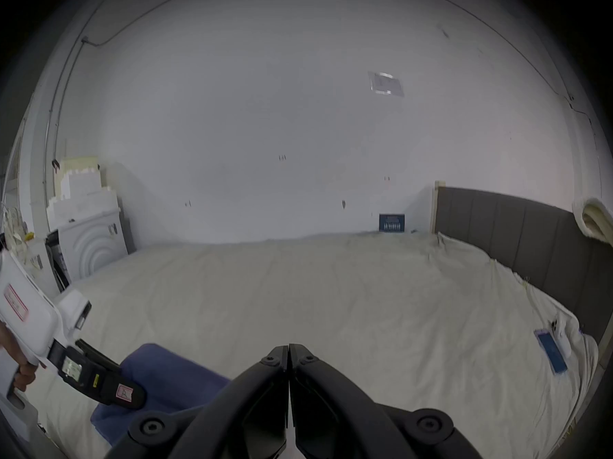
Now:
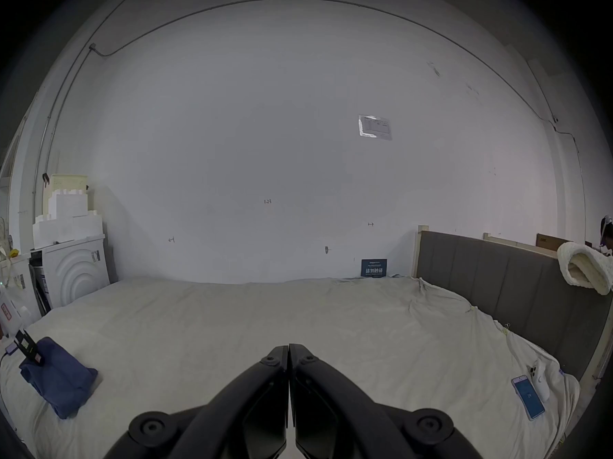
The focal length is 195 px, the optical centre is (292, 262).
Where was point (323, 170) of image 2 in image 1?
[336, 125]
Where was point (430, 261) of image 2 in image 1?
[448, 216]
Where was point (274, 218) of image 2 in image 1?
[289, 174]
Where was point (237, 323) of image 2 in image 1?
[256, 271]
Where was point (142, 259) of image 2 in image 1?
[159, 227]
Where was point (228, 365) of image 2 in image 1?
[248, 306]
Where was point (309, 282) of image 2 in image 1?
[327, 236]
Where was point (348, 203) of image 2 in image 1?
[363, 157]
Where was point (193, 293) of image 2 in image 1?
[212, 251]
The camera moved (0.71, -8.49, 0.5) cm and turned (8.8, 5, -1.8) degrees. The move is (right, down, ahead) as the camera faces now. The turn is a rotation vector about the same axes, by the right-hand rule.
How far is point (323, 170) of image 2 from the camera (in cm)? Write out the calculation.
Same point in image 1: (336, 125)
Lens distortion: too large to triangulate
Depth by eye ≈ 103.3 cm
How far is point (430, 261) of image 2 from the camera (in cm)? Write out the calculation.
Same point in image 1: (448, 216)
Lens distortion: too large to triangulate
Depth by eye ≈ 91.0 cm
